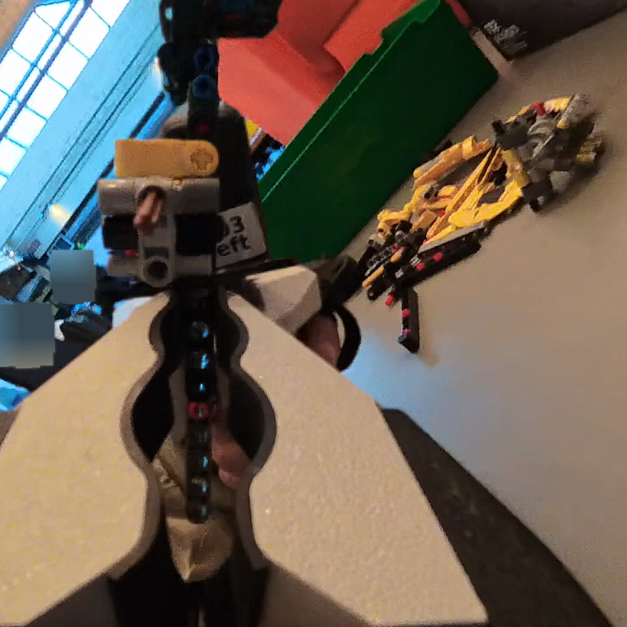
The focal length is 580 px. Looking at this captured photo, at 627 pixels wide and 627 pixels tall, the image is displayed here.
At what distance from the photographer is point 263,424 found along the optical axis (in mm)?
93

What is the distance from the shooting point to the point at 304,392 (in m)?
0.100

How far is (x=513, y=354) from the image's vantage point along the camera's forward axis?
297mm

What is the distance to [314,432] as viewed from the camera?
3.58 inches

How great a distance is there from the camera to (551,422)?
0.815ft

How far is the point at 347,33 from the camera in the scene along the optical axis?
0.794m

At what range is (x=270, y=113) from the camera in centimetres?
101.6
